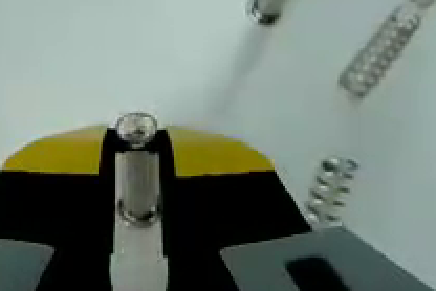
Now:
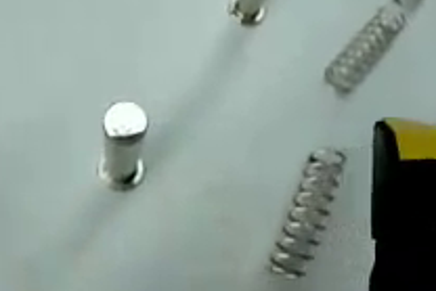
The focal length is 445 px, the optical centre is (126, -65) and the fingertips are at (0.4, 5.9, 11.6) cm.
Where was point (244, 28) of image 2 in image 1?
[261, 27]
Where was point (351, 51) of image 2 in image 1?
[366, 54]
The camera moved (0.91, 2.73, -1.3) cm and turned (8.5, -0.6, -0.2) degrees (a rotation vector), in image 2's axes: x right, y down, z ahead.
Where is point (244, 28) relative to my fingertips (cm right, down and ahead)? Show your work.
In image 1: (261, 27)
Lens distortion: small
Without the rotation = (261, 27) rotated by (-8.5, 0.6, 0.2) degrees = (272, 100)
Parallax in y = 100 - 28 = 72 px
Pixels from centre = 100 - (-65) = 165 px
Depth = (focal length × move down - pixels from centre × move ahead) / parallax = (445 × 2.73 - 165 × (-1.3)) / 72 = (1214.85 - (-214.5)) / 72 = 1429.35 / 72 = 19.9 cm
Right of the camera ≈ 5.5 cm
Down from the camera ≈ 4.3 cm
From the fingertips = (right, down, depth) - fingertips = (5.5, 4.3, 19.9) - (0.4, 5.9, 11.6) = (5.1, -1.6, 8.3) cm
Between the fingers? no
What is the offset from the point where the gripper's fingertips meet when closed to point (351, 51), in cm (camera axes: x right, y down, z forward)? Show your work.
In image 1: (366, 54)
Lens distortion: significant, but it mostly cancels in the depth
Without the rotation = (366, 54) rotated by (-8.5, 0.6, 0.2) degrees = (385, 130)
Parallax in y = 130 - 51 = 79 px
Pixels from centre = 130 - (-65) = 195 px
Depth = (focal length × move down - pixels from centre × move ahead) / parallax = (445 × 2.73 - 195 × (-1.3)) / 79 = (1214.85 - (-253.5)) / 79 = 1468.35 / 79 = 18.6 cm
Right of the camera ≈ 10.7 cm
Down from the camera ≈ 5.5 cm
From the fingertips = (right, down, depth) - fingertips = (10.7, 5.5, 18.6) - (0.4, 5.9, 11.6) = (10.3, -0.4, 7.0) cm
Between the fingers? no
